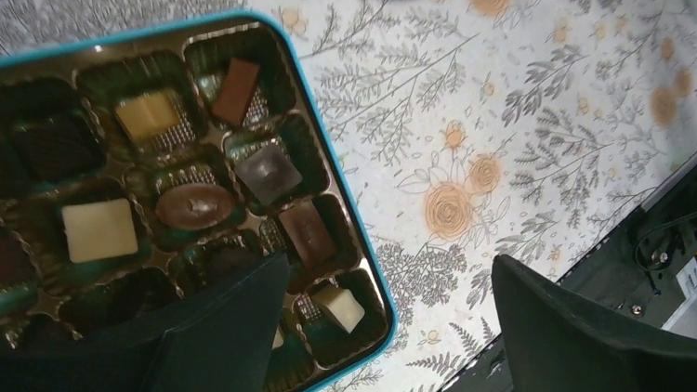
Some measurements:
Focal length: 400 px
Prompt: does the gripper need to shift left to line up with the teal tin at (x=70, y=81)
Response: yep

Prompt: Please estimate the fingertips' distance from the chocolate at (x=236, y=92). Give it in inches.
Response: 4.8 inches away.

Prompt: Question for the scene: gripper goes 1 inch ahead in its facing direction — is the teal tin at (x=70, y=81) still beyond it?
Response: yep

